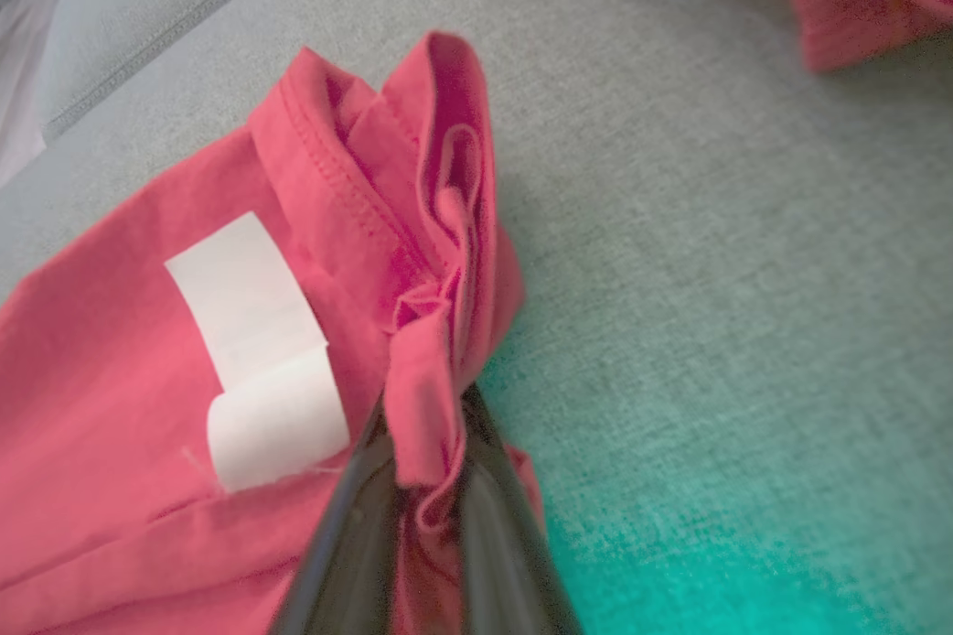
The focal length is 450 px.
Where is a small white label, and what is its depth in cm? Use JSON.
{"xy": [277, 430], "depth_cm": 9.0}
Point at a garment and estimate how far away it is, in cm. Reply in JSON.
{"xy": [37, 512], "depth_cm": 11.1}
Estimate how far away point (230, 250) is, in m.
0.106
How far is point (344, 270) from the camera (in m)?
0.097
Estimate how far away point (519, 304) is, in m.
0.096
